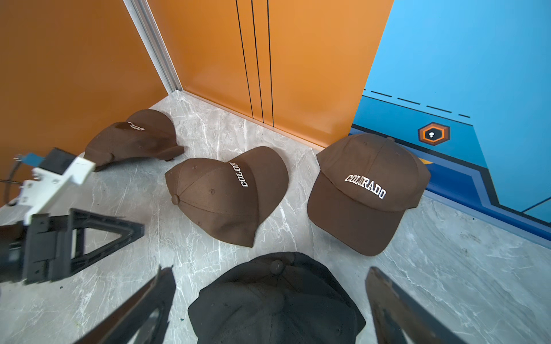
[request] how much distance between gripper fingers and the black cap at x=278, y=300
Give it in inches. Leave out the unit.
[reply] 3.2
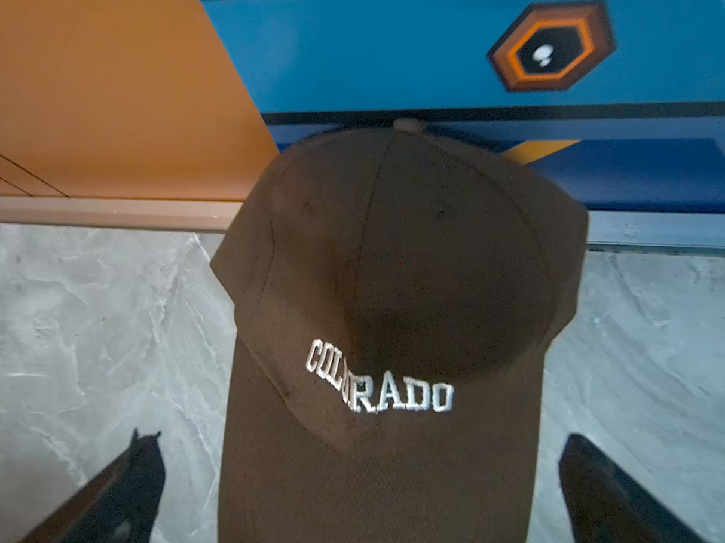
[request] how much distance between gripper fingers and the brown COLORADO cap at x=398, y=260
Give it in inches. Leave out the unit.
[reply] 2.8
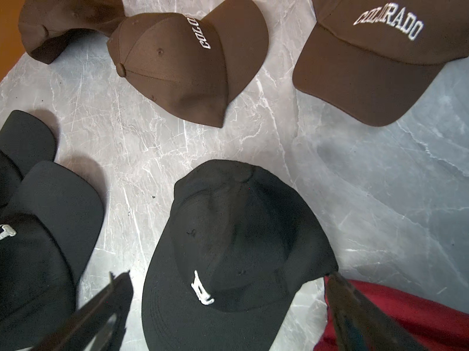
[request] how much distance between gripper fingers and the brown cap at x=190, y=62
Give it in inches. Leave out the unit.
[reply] 9.7
